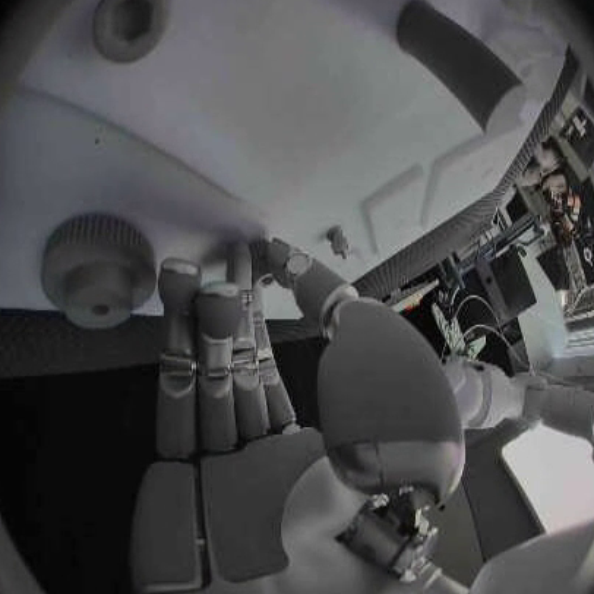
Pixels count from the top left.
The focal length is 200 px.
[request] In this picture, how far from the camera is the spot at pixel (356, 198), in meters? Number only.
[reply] 0.128
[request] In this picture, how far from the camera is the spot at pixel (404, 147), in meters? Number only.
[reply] 0.097
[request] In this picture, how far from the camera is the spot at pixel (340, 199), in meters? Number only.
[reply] 0.124
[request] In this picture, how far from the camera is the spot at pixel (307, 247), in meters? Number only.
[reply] 0.160
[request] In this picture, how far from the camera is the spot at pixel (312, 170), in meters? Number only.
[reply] 0.089
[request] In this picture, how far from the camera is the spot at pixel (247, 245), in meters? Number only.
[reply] 0.121
